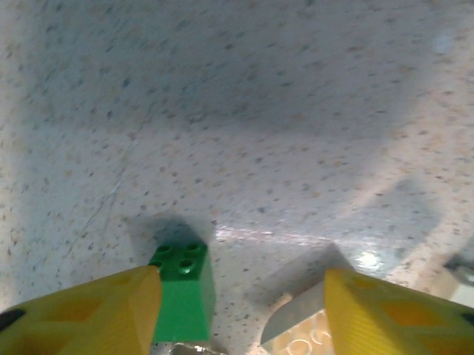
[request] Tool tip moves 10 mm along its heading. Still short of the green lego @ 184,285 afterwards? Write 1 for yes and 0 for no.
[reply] 1
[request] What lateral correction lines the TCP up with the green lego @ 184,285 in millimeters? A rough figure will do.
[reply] left 28 mm
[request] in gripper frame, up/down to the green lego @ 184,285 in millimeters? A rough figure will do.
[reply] down 38 mm
